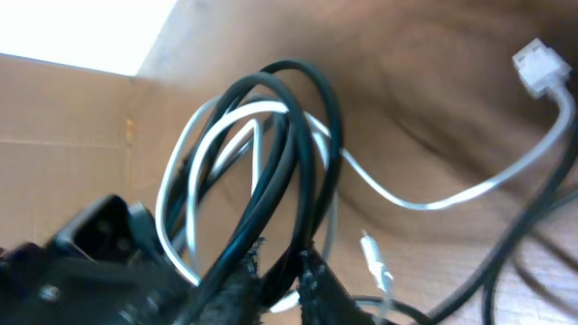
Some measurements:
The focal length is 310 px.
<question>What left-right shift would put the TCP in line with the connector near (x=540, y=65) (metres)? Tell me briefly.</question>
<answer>From here, 0.127 meters right.</answer>
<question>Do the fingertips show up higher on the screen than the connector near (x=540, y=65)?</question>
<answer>No.</answer>
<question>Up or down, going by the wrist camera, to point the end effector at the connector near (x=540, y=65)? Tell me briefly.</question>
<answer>The gripper should go up.</answer>
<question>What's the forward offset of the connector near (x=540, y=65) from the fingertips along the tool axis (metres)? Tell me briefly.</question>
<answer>0.080 meters from the fingertips.</answer>
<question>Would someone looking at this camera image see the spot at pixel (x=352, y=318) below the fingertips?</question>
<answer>Yes.</answer>
